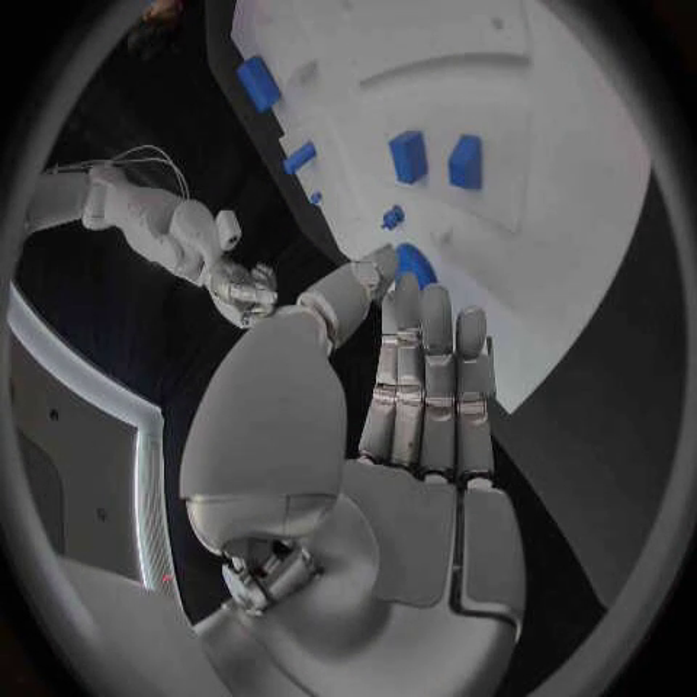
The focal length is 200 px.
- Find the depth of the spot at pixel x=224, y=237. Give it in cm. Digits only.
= 26.8
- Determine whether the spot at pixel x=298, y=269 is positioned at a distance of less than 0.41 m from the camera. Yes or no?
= no
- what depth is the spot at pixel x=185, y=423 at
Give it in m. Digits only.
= 1.114
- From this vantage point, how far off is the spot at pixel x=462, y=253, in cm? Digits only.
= 13.3
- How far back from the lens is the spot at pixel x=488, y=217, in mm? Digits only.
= 87
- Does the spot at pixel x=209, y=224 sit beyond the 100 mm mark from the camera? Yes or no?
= yes
